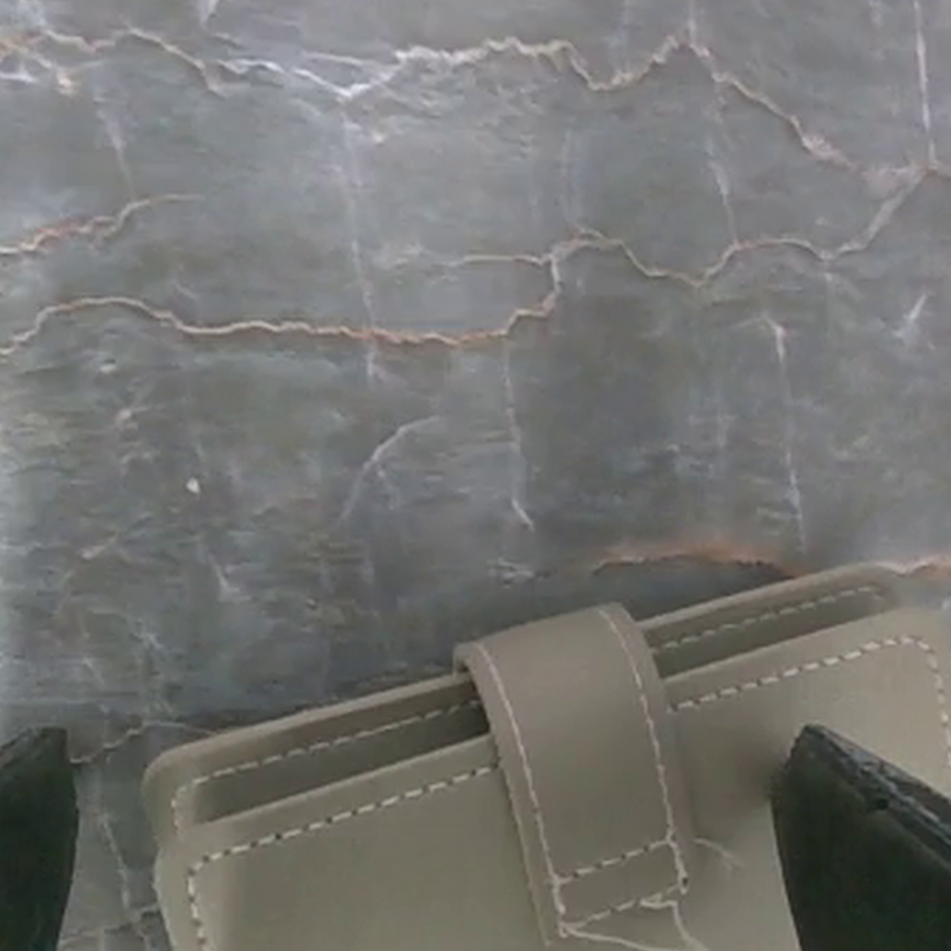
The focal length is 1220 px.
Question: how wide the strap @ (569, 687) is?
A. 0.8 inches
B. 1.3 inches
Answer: A.

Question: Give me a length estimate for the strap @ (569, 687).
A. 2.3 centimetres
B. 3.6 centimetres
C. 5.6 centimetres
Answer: B.

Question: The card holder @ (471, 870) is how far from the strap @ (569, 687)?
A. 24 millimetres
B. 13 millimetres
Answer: A.

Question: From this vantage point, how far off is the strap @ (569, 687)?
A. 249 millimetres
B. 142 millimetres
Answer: B.

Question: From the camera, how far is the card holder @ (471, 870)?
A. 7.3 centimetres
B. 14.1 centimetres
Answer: B.

